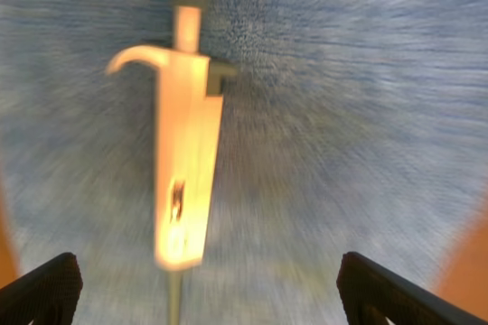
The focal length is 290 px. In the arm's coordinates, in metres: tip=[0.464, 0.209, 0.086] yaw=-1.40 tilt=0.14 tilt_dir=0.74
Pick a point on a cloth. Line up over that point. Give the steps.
Cloth: pixel (357, 150)
Spot straight below the gripper: (222, 173)
Gap right in the image: about 0.075 m
Gap up in the image: about 0.017 m
Image right, in the arm's axes = (cos(yaw), sin(yaw)) = (cos(-1.40), sin(-1.40)) = (0.170, -0.985)
Image up, in the arm's axes = (-sin(yaw), cos(yaw)) = (0.985, 0.170)
Move = gap right * image right + gap up * image up = 0.075 * (0.170, -0.985) + 0.017 * (0.985, 0.170) = (0.029, -0.071) m
Target = tip + move = (0.464, 0.209) + (0.029, -0.071) = (0.493, 0.138) m
Distance to move = sqrt(0.029^2 + (-0.071)^2) = 0.077 m
Lined up to begin with (within 0.02 m)? 0.077 >= 0.02, so no
